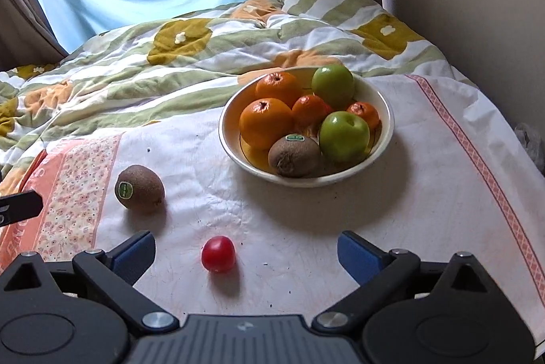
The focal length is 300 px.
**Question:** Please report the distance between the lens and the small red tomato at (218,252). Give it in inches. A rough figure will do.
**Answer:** ~10 inches

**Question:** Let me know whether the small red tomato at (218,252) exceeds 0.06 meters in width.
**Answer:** nope

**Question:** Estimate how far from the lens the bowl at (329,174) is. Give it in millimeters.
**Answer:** ~286 millimeters

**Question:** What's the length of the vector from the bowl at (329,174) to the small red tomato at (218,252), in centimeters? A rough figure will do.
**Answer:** ~13 centimeters

